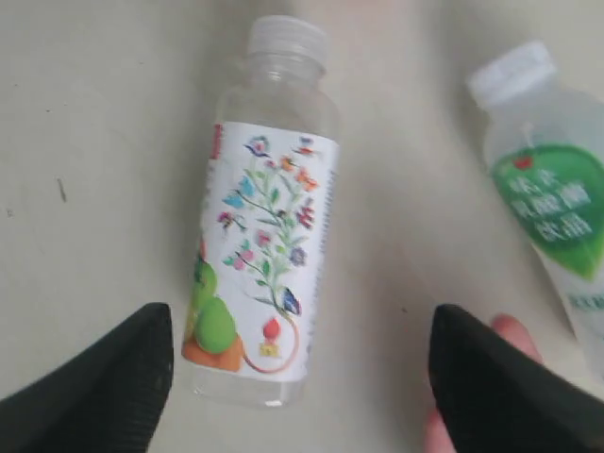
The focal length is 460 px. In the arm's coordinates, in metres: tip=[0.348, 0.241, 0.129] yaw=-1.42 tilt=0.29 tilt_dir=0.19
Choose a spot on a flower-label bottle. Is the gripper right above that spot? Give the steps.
Flower-label bottle: pixel (263, 255)
Spot straight below the gripper: (298, 267)
Error right in the image: about -0.015 m
Error up in the image: about 0.005 m
Image right, in the arm's axes = (cos(yaw), sin(yaw)) = (cos(-1.42), sin(-1.42)) = (0.150, -0.989)
Image up, in the arm's axes = (-sin(yaw), cos(yaw)) = (0.989, 0.150)
Move = error right * image right + error up * image up = -0.015 * (0.150, -0.989) + 0.005 * (0.989, 0.150) = (0.003, 0.016) m
Goal = tip + move = (0.348, 0.241) + (0.003, 0.016) = (0.351, 0.257) m
Distance to move = sqrt(0.003^2 + 0.016^2) = 0.016 m
Lined up (within 0.02 m)? 0.016 < 0.02, so yes
